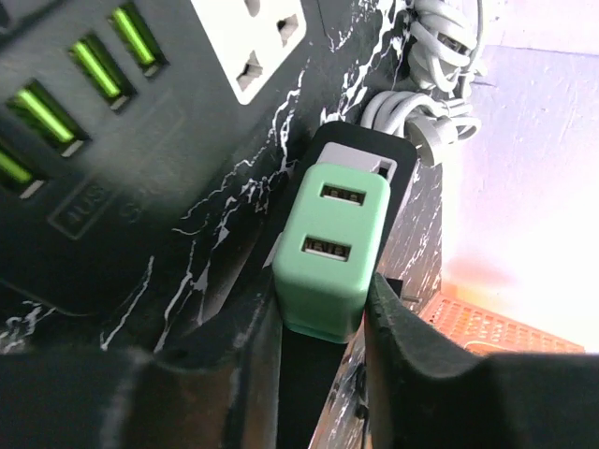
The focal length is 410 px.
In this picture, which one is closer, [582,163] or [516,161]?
[582,163]

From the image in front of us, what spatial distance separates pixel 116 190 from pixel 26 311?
5.1 centimetres

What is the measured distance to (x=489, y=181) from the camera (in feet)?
1.66

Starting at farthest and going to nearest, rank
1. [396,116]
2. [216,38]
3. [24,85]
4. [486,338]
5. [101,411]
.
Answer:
[486,338], [396,116], [216,38], [24,85], [101,411]

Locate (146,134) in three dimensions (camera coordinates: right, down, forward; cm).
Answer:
(-3.0, -1.8, 8.3)

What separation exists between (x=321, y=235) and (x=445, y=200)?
1.619ft

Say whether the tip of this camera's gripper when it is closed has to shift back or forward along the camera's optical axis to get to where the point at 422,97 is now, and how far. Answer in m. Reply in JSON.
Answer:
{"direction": "forward", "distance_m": 0.103}

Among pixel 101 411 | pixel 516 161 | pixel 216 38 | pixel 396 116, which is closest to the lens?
pixel 101 411

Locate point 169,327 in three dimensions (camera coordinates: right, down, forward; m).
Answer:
(-0.048, 0.039, 0.155)

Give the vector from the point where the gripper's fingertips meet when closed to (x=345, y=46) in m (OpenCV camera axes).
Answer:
(0.015, -0.107, 0.050)

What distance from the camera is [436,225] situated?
1.871ft

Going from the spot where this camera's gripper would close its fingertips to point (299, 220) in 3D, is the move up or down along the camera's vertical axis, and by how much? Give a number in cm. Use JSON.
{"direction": "up", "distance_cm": 2.0}

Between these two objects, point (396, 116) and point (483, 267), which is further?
point (483, 267)

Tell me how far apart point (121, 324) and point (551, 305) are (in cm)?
80.1

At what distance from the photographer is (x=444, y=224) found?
62.1 centimetres

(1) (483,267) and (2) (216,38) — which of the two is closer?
(2) (216,38)

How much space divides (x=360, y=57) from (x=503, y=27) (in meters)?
0.19

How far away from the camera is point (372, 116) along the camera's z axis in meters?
0.24

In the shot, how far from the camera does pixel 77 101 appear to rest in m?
0.07

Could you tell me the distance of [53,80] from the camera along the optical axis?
0.219 ft

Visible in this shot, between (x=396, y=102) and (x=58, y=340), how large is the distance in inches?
8.30

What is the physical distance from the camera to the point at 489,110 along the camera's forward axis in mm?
412

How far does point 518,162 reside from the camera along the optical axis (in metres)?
0.46

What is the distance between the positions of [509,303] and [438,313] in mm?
196

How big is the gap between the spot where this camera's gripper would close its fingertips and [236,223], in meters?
0.04

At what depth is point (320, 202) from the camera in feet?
0.40

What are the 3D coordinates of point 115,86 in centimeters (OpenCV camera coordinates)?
(-3.3, -2.5, 7.6)
